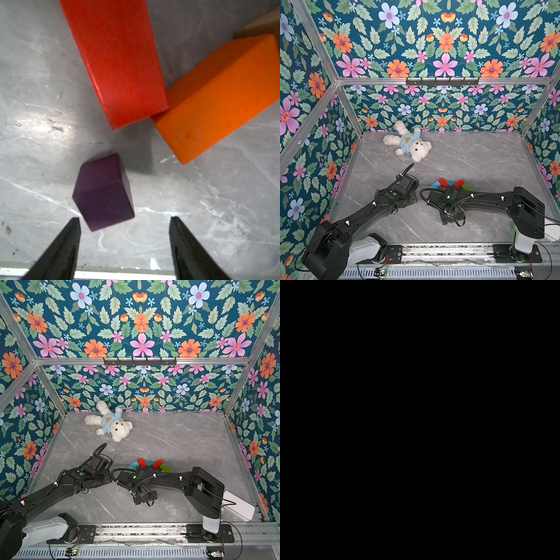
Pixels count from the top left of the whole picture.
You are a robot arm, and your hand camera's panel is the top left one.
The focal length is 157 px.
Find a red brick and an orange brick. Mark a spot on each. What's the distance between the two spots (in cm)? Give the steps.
Red brick: pixel (118, 61), depth ≈ 6.3 cm
Orange brick: pixel (221, 97), depth ≈ 7.6 cm
Difference in the image plane ≈ 5.1 cm
Depth difference = 7.6 - 6.3 = 1.3 cm
Straight-line distance = sqrt(difference in the image plane^2 + depth difference^2) = sqrt(5.1^2 + 1.3^2) = 5.3 cm
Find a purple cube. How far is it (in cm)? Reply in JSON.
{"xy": [102, 194], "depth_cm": 8.6}
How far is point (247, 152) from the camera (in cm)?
12.3
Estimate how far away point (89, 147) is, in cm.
10.8
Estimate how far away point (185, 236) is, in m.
0.072
